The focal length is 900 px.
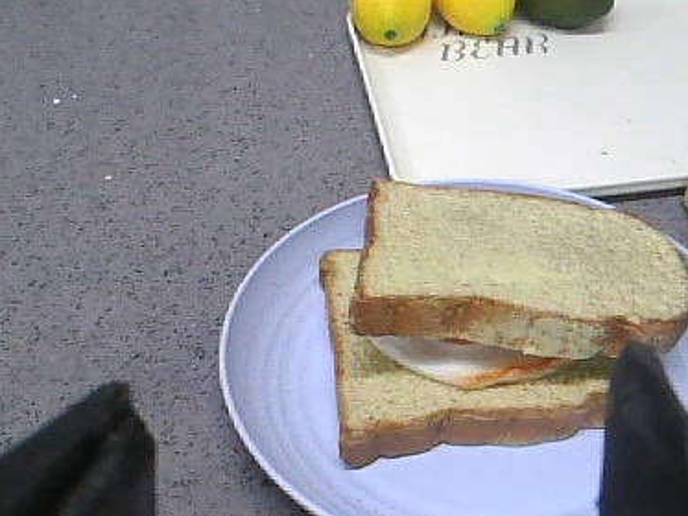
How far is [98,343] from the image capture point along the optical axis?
43.5cm

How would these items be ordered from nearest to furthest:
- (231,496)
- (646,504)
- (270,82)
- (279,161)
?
(646,504), (231,496), (279,161), (270,82)

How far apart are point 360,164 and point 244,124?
90 millimetres

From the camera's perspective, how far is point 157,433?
391 mm

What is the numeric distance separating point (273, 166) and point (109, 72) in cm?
17.2

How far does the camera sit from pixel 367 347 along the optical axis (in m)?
0.389

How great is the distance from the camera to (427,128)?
0.568m

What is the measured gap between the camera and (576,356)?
35.1 centimetres

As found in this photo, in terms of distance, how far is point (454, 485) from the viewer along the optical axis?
359 millimetres

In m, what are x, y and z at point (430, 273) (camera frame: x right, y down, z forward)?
(0.035, 0.006, 0.364)

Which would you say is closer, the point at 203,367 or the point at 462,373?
the point at 462,373

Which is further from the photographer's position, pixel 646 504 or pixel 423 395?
pixel 423 395

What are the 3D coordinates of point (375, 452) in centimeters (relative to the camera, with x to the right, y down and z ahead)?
(1.3, 7.8, 36.2)

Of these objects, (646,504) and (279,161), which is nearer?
(646,504)

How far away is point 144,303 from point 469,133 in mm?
228

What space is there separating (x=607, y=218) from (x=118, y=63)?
383 mm

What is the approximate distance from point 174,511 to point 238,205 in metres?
0.202

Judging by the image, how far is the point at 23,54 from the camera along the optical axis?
0.665 m

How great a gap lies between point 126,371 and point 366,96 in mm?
269

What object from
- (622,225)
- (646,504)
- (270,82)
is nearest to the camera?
(646,504)

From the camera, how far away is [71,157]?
1.838 feet

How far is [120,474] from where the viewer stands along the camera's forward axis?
9.9 cm

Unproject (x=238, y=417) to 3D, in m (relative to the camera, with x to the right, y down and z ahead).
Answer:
(-0.040, 0.062, 0.352)
